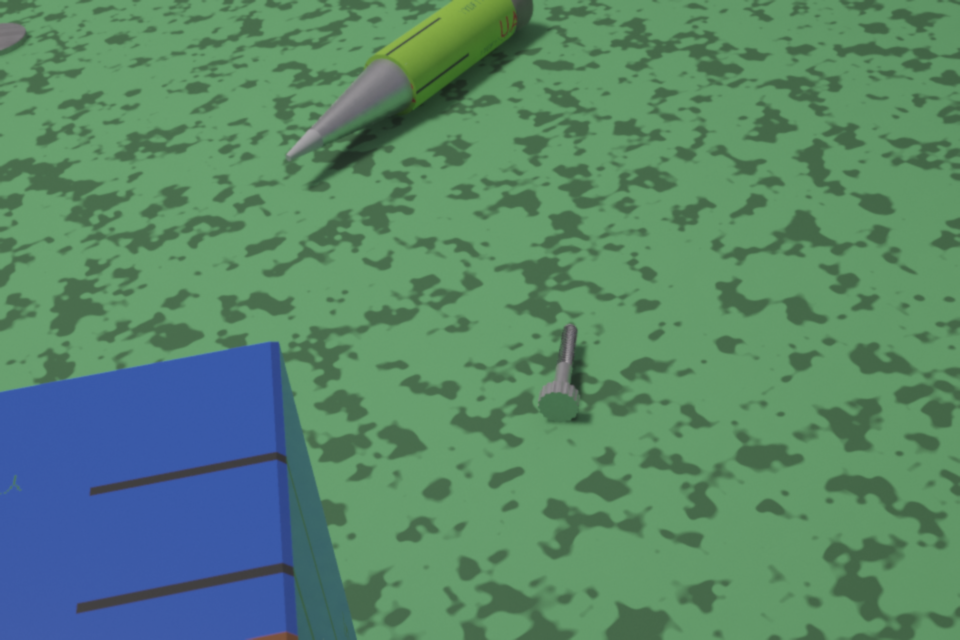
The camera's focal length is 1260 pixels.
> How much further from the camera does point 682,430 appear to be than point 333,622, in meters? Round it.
0.08 meters.
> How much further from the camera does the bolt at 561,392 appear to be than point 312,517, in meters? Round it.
0.08 meters.
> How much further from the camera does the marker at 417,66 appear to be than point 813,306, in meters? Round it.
0.07 meters.
